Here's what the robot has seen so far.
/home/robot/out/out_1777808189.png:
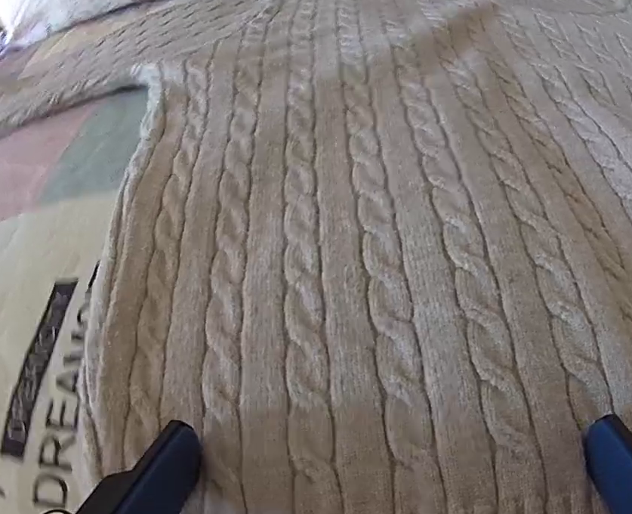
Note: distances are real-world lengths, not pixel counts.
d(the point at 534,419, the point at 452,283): 47mm
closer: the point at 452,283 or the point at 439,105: the point at 452,283
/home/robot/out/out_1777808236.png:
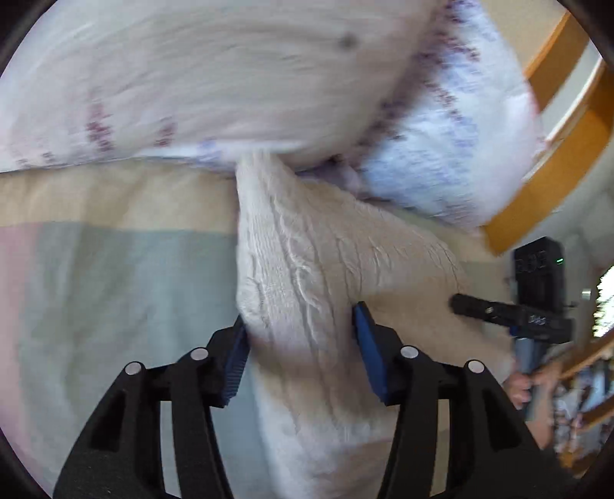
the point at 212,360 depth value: 73mm
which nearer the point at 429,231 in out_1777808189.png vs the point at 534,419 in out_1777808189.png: the point at 534,419 in out_1777808189.png
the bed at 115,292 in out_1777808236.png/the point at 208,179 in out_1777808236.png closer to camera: the bed at 115,292 in out_1777808236.png
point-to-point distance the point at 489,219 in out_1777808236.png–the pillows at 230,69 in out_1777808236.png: 476mm
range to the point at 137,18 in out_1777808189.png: 345mm
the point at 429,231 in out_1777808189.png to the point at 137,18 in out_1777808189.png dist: 342mm
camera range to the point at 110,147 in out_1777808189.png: 218mm
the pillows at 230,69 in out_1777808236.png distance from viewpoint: 104mm
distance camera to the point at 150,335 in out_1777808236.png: 105mm
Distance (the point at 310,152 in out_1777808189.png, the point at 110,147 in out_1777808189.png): 109mm
